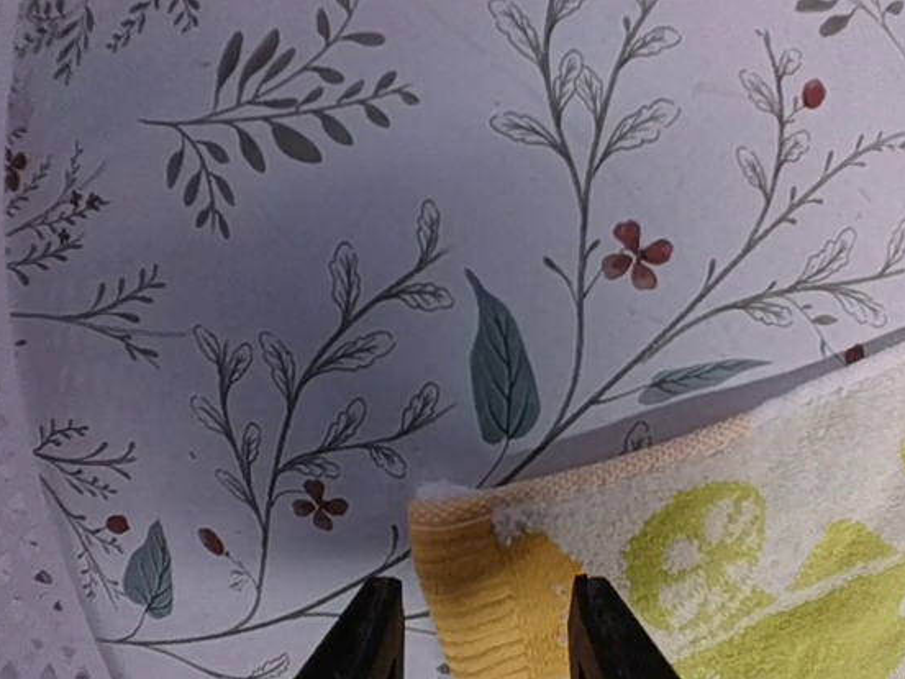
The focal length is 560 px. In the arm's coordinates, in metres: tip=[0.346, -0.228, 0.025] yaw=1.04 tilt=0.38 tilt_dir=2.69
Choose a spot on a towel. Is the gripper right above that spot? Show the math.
Towel: pixel (812, 548)
Going straight down, the gripper lands at: (489, 560)
Error right in the picture: about 0.079 m
Error up in the picture: about -0.007 m (measured in the arm's xy plane; from this camera angle, the point appears above the landing spot)
Picture right, in the arm's axes = (cos(yaw), sin(yaw)) = (cos(1.04), sin(1.04)) = (0.506, 0.862)
Picture up, in the arm's axes = (-sin(yaw), cos(yaw)) = (-0.862, 0.506)
Move = error right * picture right + error up * picture up = 0.079 * (0.506, 0.862) + (-0.007) * (-0.862, 0.506) = (0.046, 0.065) m
Goal = tip + move = (0.346, -0.228) + (0.046, 0.065) = (0.392, -0.163) m
Length of the move = sqrt(0.046^2 + 0.065^2) = 0.080 m
Lined up (within 0.02 m)? 0.080 >= 0.02, so no
